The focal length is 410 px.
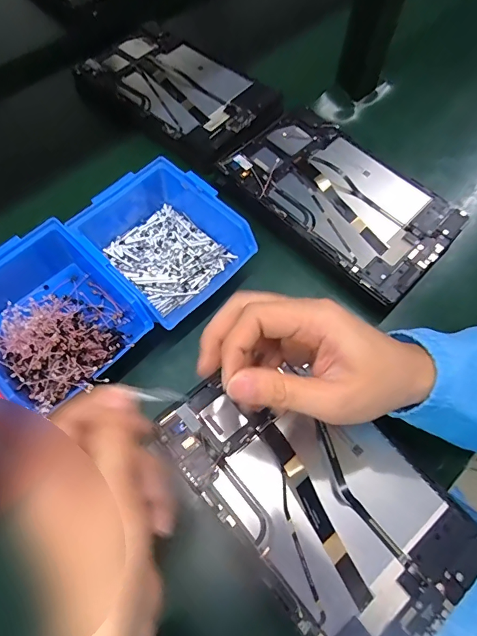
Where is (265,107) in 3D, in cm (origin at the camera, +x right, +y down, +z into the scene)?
(3.4, -26.4, 52.0)

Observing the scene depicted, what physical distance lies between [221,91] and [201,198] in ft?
0.71

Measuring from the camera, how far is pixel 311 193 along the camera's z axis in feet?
1.48

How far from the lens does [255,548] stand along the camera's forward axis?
1.014 feet

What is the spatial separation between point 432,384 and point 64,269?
34.8 centimetres

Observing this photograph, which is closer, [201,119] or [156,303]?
[156,303]

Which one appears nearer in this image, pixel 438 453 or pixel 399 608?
pixel 399 608

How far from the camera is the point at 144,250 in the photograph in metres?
0.43

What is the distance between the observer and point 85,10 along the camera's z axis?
61.4cm

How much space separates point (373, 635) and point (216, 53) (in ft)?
3.69

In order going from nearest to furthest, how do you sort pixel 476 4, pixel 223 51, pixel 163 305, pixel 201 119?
pixel 163 305 → pixel 201 119 → pixel 476 4 → pixel 223 51

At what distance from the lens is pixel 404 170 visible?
20.01 inches

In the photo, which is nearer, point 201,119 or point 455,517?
point 455,517

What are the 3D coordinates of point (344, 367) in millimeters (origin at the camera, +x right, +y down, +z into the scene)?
(63, 30, 245)

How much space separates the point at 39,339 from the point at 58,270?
8.6 centimetres

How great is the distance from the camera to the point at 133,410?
0.806 feet

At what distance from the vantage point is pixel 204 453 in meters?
0.33

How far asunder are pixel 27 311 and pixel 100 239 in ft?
0.33

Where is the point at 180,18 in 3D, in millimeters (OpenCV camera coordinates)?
(-138, -707, 976)

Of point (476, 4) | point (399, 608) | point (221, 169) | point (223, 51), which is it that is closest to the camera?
point (399, 608)

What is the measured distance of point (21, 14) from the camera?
847 millimetres

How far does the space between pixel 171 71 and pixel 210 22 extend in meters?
0.54

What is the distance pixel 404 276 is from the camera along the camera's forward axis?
0.41m
